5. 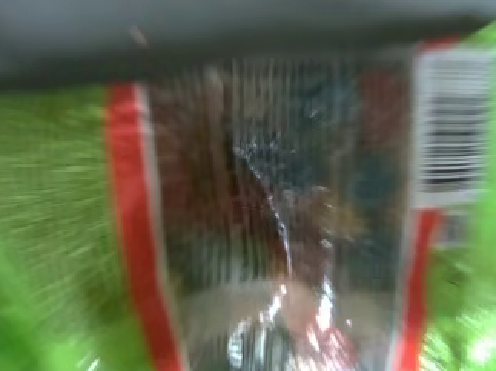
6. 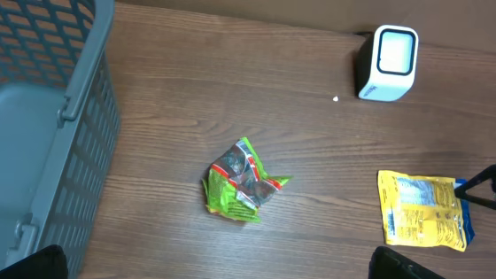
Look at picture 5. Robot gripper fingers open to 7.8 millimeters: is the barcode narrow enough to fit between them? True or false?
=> False.
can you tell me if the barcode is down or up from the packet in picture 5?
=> up
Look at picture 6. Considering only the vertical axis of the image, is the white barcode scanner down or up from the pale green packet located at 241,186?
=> up
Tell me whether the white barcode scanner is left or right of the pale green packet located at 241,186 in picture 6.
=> right
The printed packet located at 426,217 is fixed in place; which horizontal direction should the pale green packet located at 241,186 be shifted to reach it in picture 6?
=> right
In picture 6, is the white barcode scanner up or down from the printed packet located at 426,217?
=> up
